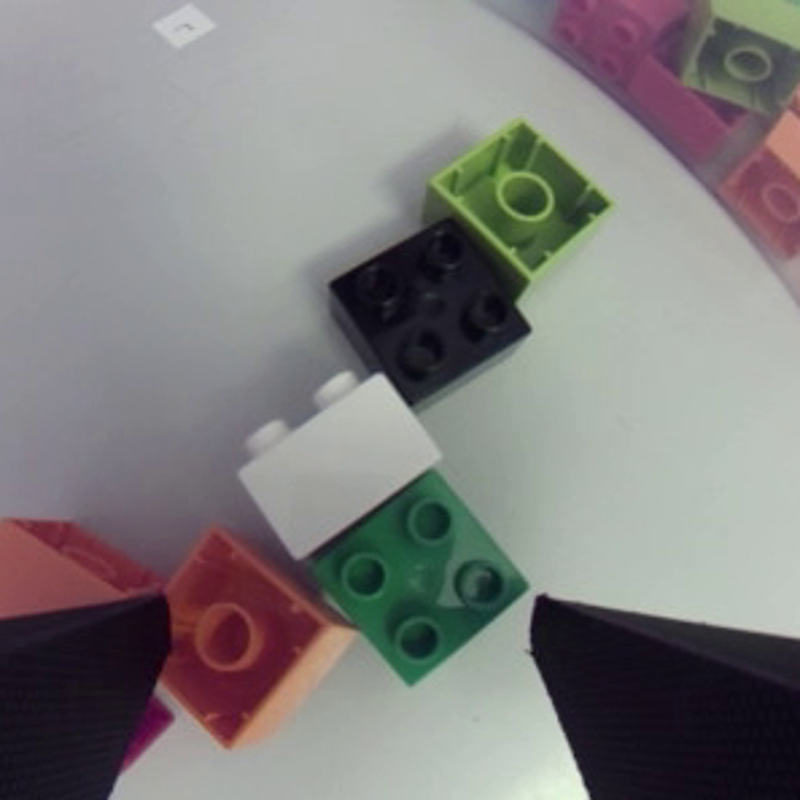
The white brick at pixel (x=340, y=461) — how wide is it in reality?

19 millimeters

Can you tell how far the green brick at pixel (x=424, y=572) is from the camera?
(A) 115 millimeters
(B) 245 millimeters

A

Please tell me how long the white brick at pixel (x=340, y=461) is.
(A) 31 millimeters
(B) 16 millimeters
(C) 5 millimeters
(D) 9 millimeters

A

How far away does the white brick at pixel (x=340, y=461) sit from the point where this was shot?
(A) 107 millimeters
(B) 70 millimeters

A

